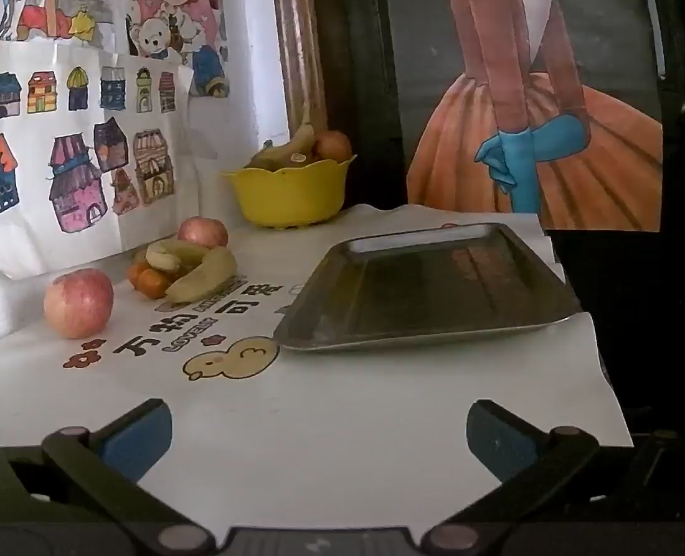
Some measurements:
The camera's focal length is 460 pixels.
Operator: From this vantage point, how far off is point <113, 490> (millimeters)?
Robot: 61mm
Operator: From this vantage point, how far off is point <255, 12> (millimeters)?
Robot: 780mm
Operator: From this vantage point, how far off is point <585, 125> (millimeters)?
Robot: 850mm
